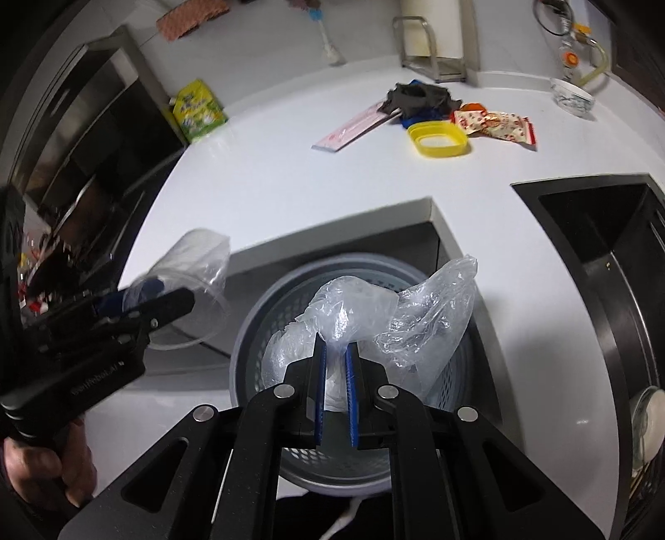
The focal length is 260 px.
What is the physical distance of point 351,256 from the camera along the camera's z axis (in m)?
0.30

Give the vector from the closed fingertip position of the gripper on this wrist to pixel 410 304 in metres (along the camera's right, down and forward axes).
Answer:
(0.039, -0.025, 0.001)

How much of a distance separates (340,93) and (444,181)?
1.329 feet

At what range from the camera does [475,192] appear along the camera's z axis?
0.717ft

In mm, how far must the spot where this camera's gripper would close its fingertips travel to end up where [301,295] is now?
210

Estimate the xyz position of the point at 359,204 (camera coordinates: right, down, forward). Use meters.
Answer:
(0.026, -0.080, 0.250)

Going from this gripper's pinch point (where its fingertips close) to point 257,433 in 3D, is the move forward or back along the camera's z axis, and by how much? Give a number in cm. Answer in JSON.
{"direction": "back", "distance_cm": 7.2}

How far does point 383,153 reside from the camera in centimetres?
28.7

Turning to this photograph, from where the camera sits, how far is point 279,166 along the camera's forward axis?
0.34 m

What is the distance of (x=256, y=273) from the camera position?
0.32 meters

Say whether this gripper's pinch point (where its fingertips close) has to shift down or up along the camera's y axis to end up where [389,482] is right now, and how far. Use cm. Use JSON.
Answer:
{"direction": "down", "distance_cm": 14.1}

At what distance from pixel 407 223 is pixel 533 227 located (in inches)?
5.28

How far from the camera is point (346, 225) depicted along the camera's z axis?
0.842ft

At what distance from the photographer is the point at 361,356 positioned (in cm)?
11.9

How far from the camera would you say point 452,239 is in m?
0.21

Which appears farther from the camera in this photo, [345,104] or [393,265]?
[345,104]

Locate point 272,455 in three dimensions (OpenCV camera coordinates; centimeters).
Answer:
(-1.5, 4.3, 5.2)

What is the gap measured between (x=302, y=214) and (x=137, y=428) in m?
1.68

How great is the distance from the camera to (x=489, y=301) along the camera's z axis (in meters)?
0.17

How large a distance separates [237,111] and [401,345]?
776 millimetres

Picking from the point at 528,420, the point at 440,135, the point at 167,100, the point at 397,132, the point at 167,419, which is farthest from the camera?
the point at 167,419

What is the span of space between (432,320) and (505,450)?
8.4 centimetres

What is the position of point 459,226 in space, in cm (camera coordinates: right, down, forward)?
(11.2, -5.1, 20.5)

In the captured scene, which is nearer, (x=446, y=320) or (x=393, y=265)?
(x=446, y=320)

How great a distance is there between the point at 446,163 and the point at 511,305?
0.18m

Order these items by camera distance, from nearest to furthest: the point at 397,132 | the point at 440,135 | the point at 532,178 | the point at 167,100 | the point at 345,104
the point at 532,178, the point at 440,135, the point at 397,132, the point at 345,104, the point at 167,100

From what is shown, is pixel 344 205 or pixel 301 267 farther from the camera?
pixel 301 267
